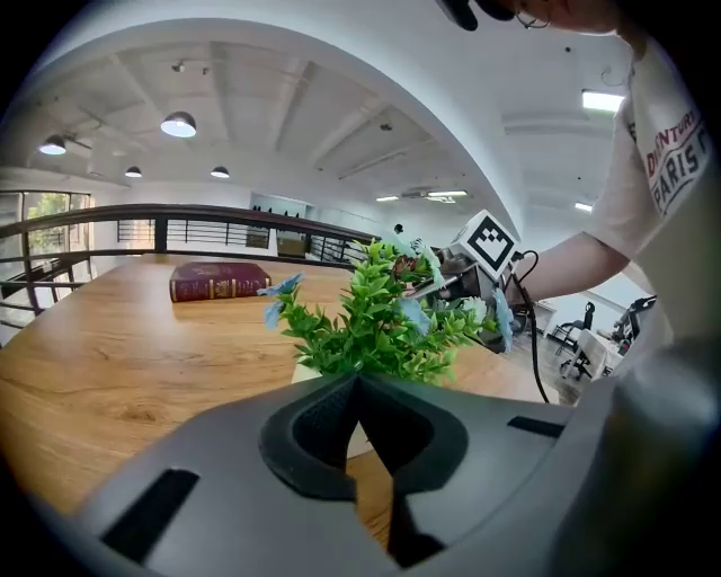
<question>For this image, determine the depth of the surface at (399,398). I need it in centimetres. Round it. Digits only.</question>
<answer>7</answer>
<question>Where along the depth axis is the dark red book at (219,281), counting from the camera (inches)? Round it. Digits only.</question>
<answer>12</answer>
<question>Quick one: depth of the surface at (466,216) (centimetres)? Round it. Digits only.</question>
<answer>415</answer>
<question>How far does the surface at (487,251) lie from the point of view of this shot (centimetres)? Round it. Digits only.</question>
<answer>16</answer>
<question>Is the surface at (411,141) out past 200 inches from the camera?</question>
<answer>no</answer>
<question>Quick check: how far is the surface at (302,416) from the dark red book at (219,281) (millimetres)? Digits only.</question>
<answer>366</answer>
